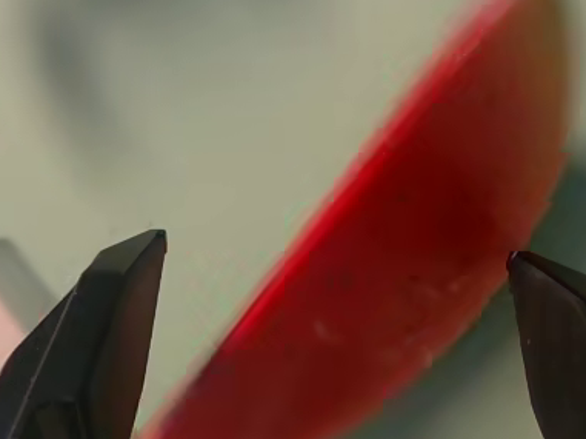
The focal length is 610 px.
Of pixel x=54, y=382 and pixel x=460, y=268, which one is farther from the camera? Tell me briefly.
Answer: Comparing pixel x=460, y=268 with pixel x=54, y=382, the object at greater depth is pixel x=460, y=268.
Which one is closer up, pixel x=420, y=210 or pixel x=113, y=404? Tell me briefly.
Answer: Of the two, pixel x=420, y=210 and pixel x=113, y=404, the one nearest the camera is pixel x=113, y=404.
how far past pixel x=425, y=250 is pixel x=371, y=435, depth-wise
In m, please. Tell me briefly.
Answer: The front-to-back separation from pixel x=425, y=250 back to pixel x=371, y=435 is 0.044 m.
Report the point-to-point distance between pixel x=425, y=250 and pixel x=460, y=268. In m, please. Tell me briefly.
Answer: Pixel x=425, y=250 and pixel x=460, y=268 are 0.010 m apart.
